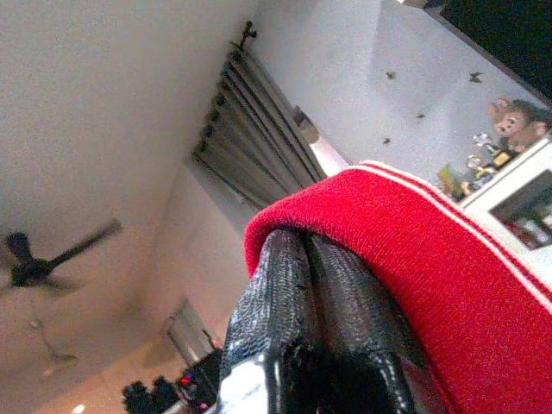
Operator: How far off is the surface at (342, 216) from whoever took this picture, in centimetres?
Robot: Depth: 8.2 cm.
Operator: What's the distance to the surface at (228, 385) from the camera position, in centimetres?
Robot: It's roughly 5.6 cm from the lens.
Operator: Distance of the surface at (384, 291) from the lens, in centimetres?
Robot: Roughly 6.8 cm from the viewpoint.
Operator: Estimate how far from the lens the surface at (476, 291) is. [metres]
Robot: Roughly 0.069 m from the viewpoint.
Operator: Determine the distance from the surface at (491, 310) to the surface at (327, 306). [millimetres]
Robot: Approximately 32 mm.
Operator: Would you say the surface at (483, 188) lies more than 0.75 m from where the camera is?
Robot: yes
